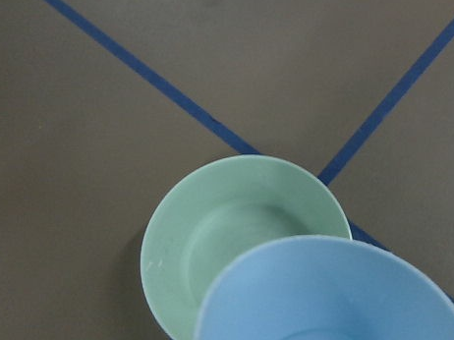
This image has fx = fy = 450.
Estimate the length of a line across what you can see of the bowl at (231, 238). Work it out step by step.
Physical span ≈ 11.7 cm
Opposite edges: (145, 294), (312, 176)
Span in the image = sqrt((312 - 145)^2 + (294 - 176)^2) = 204 px
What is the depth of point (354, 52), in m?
0.36
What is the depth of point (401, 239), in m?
0.30
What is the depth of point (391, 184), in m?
0.31
